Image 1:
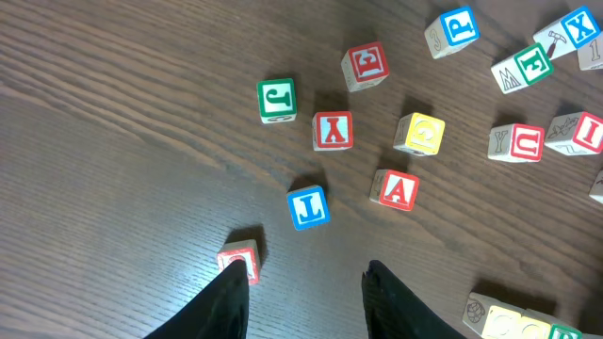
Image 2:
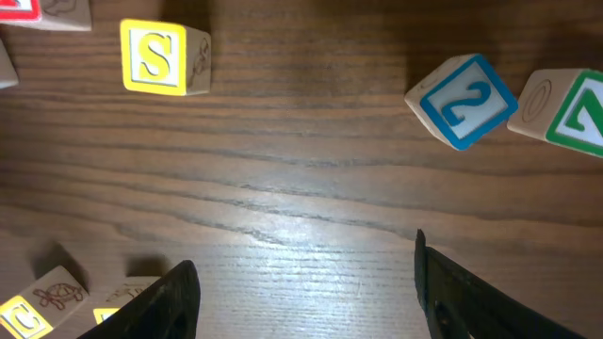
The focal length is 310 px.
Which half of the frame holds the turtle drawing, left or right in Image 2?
left
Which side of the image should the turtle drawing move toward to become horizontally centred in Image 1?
left
